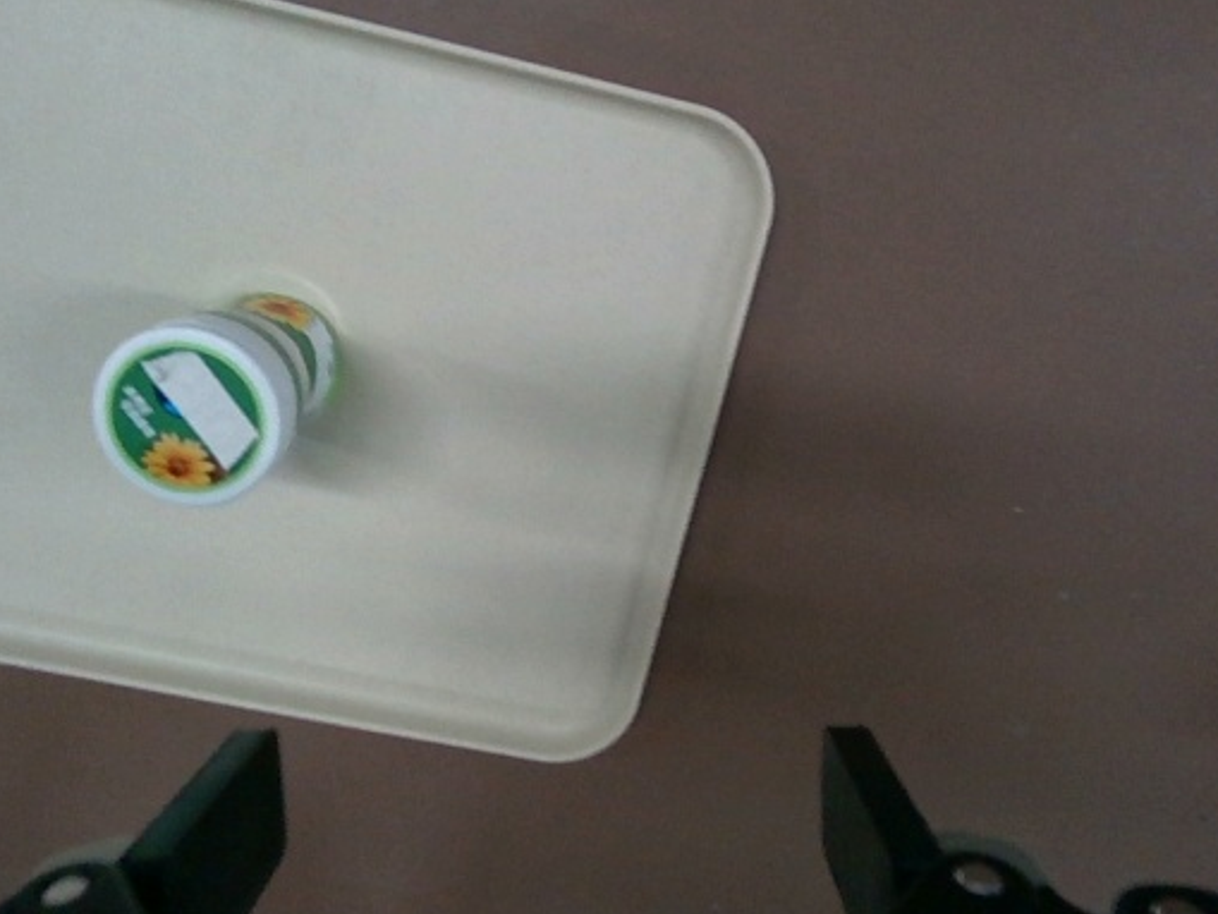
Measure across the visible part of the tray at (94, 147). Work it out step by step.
Real size ~ 27.3 cm
Opposite edges: (144, 685), (315, 13)
Apparent size = sqrt((315 - 144)**2 + (685 - 13)**2) = 693 px
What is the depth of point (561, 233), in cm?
34.0
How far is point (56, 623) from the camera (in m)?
0.372
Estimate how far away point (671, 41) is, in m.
0.326
